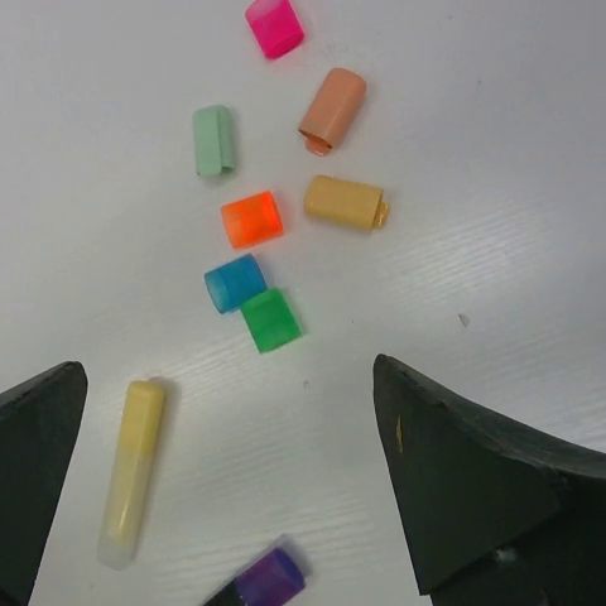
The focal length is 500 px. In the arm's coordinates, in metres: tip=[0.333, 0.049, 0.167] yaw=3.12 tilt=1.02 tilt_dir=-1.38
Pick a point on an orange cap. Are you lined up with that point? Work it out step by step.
Orange cap: pixel (251, 220)
Where the gripper would land if lowered straight down: (321, 366)
Gap right in the image ≈ -0.035 m
Gap up in the image ≈ 0.084 m
Image right, in the arm's axes = (cos(yaw), sin(yaw)) = (cos(3.12), sin(3.12)) = (-1.000, 0.022)
Image up, in the arm's axes = (-sin(yaw), cos(yaw)) = (-0.022, -1.000)
Move = gap right × image right + gap up × image up = -0.035 × (-1.000, 0.022) + 0.084 × (-0.022, -1.000) = (0.033, -0.085) m
Target = tip + move = (0.333, 0.049) + (0.033, -0.085) = (0.366, -0.036) m
Distance to move = √(0.033² + (-0.085)²) = 0.091 m
Lined up (within 0.02 m)? 0.091 ≥ 0.02, so no
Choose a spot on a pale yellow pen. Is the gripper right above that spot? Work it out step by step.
Pale yellow pen: pixel (145, 398)
Where the gripper would land if lowered straight down: (321, 366)
Gap right in the image ≈ -0.103 m
Gap up in the image ≈ -0.018 m
Image right, in the arm's axes = (cos(yaw), sin(yaw)) = (cos(3.12), sin(3.12)) = (-1.000, 0.022)
Image up, in the arm's axes = (-sin(yaw), cos(yaw)) = (-0.022, -1.000)
Move = gap right × image right + gap up × image up = -0.103 × (-1.000, 0.022) + (-0.018) × (-0.022, -1.000) = (0.103, 0.016) m
Target = tip + move = (0.333, 0.049) + (0.103, 0.016) = (0.436, 0.065) m
Distance to move = √(0.103² + 0.016²) = 0.104 m
Lined up (within 0.02 m)? 0.104 ≥ 0.02, so no
